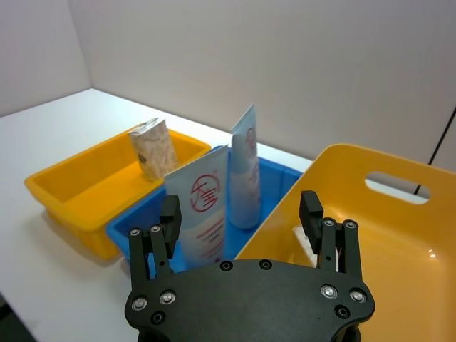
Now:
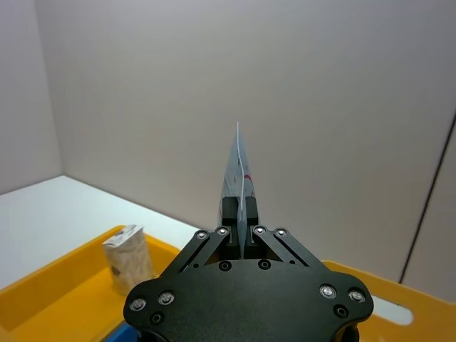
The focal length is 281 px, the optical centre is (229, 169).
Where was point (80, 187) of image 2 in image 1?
[109, 98]
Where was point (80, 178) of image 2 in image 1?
[107, 90]
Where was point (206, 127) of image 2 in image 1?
[227, 16]
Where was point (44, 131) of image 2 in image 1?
[68, 41]
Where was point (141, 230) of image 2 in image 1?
[163, 122]
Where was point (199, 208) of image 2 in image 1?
[222, 109]
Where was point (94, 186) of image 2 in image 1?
[121, 97]
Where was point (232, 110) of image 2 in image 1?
out of view
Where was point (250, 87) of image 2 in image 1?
out of view
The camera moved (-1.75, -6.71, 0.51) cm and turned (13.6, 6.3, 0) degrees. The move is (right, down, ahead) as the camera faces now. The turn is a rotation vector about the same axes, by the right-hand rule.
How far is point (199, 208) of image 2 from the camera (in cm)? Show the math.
Match in image 1: (222, 109)
Lens distortion: small
Without the rotation = (222, 109) rotated by (-13.6, -6.3, 0) degrees = (191, 176)
Parallax in y = 176 - 208 = -32 px
Pixels from centre = 176 - 169 = 7 px
Depth = (focal length * move down - pixels from centre * move ahead) / parallax = (281 * (-6.71) - 7 * 0.51) / (-32) = (-1885.51 - 3.57) / (-32) = -1889.08 / (-32) = 59.0 cm
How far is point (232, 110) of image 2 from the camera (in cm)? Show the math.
Match in image 1: out of view, so can't triangulate
Depth by eye: about 47.8 cm
